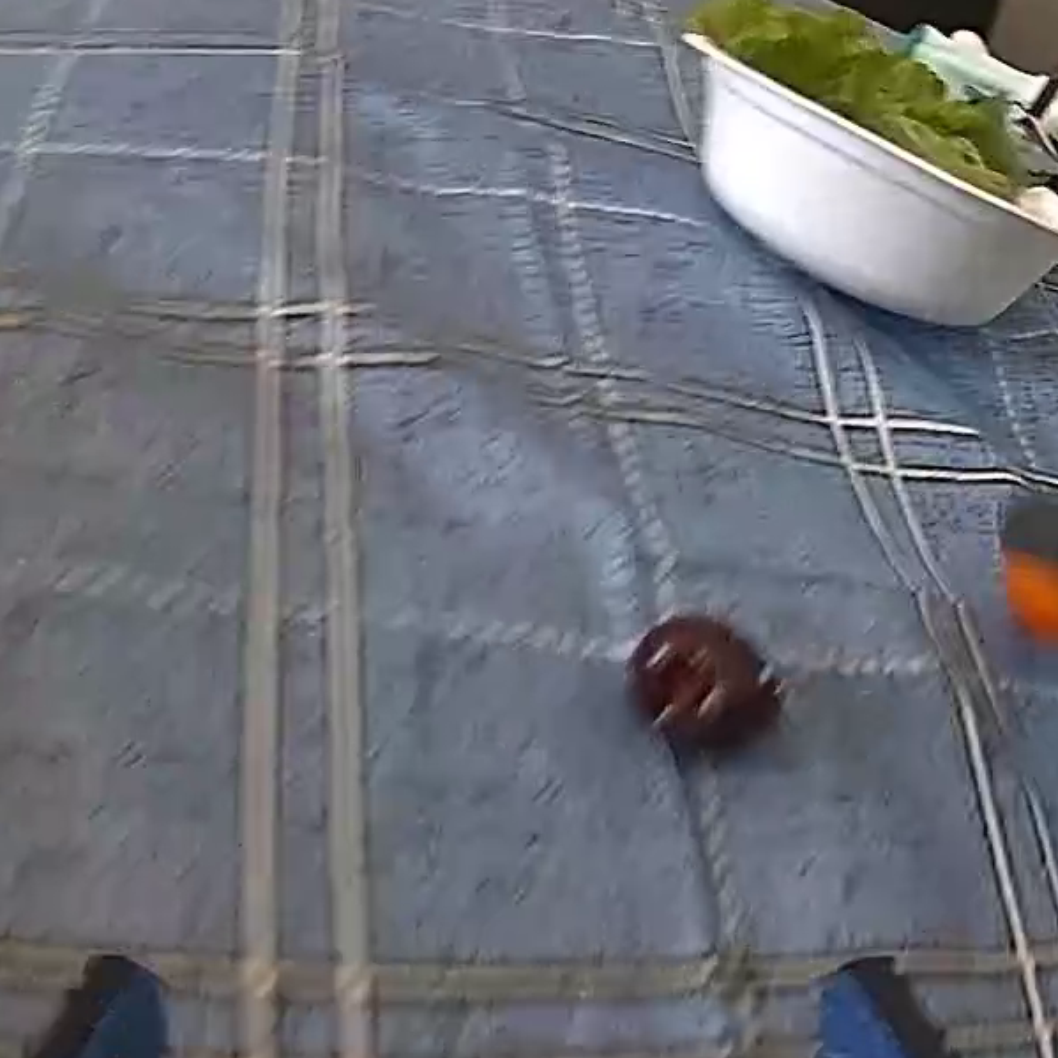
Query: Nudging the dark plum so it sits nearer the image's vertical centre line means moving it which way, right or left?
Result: Left
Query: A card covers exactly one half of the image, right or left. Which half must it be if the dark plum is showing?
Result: Left
